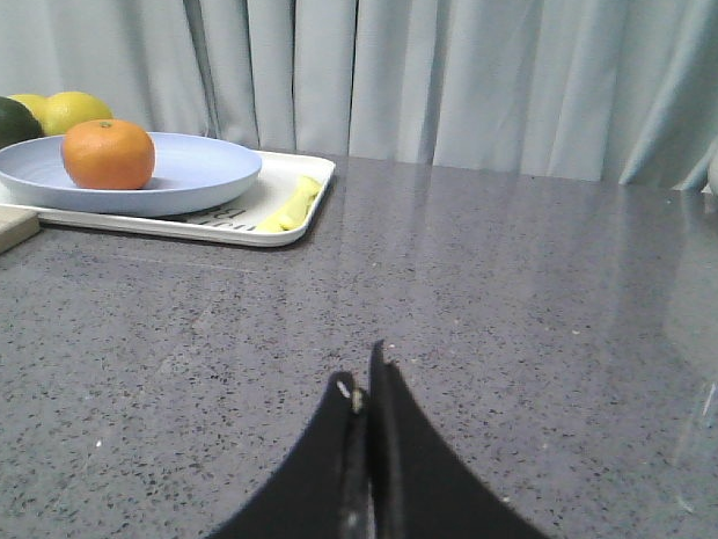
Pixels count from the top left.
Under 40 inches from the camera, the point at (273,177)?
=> Yes
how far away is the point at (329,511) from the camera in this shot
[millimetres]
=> Somewhere near 68 millimetres.
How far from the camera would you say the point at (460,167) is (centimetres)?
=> Its depth is about 74.5 centimetres.
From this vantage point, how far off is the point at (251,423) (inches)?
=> Approximately 10.2 inches.
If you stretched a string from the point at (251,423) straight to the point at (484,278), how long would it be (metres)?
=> I'd say 0.226 metres.
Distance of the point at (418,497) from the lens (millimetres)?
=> I'd estimate 71 millimetres.
